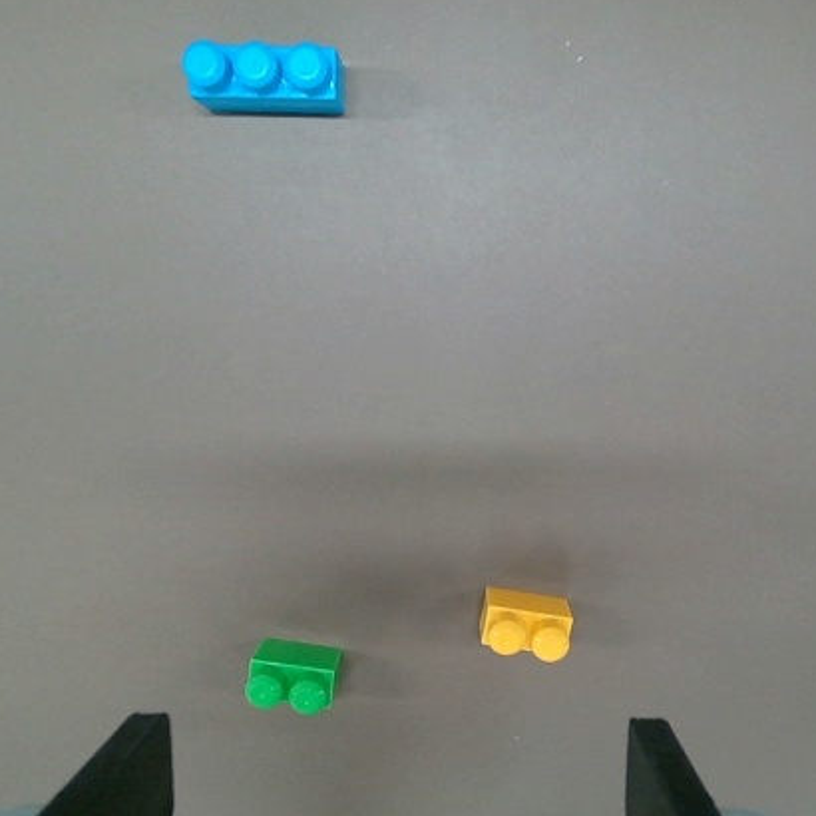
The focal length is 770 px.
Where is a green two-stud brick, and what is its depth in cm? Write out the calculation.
Pixel: (289, 671)
Edges: (250, 670), (336, 683)
Size in pixels = sqrt((336 - 250)^2 + (683 - 670)^2) = 87 px
Physical size: about 6.4 cm
Distance from the camera = focal length * physical size / size in pixels = 770 * 6.4 / 87 = 56.6 cm
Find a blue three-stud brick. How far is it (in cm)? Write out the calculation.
Pixel: (249, 76)
Edges: (187, 76), (342, 79)
Size in pixels = sqrt((342 - 187)^2 + (79 - 76)^2) = 155 px
Physical size: about 9.6 cm
Distance from the camera = focal length * physical size / size in pixels = 770 * 9.6 / 155 = 47.7 cm
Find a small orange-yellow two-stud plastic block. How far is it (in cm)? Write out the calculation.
Pixel: (518, 621)
Edges: (483, 618), (569, 632)
Size in pixels = sqrt((569 - 483)^2 + (632 - 618)^2) = 87 px
Physical size: about 6.2 cm
Distance from the camera = focal length * physical size / size in pixels = 770 * 6.2 / 87 = 54.9 cm
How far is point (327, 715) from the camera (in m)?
0.609
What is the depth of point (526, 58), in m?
0.518
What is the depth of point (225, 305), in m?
0.548
